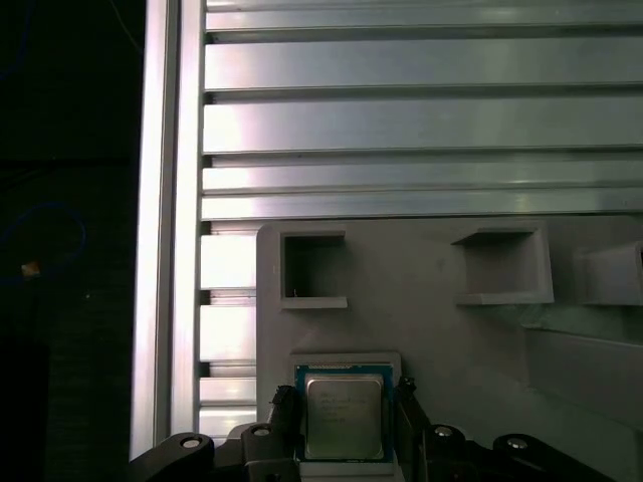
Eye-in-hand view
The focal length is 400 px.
What distance is the cpu at (344, 417) from the camera at?
A) 0.150 m
B) 0.093 m
A)
Give me the depth of the surface at (442, 36).
A) 0.133 m
B) 0.247 m
B)
Give an estimate of the distance between the surface at (442, 36) and the surface at (278, 29).
A) 0.180 m
B) 0.058 m
C) 0.316 m
D) 0.102 m
D)
Along the viewing direction, how far away is the slatted table at (401, 119)?
A) 0.238 m
B) 0.672 m
C) 0.337 m
D) 0.476 m
A)
What depth does the camera see the surface at (549, 318) at?
A) 0.065 m
B) 0.396 m
C) 0.118 m
D) 0.216 m
D)
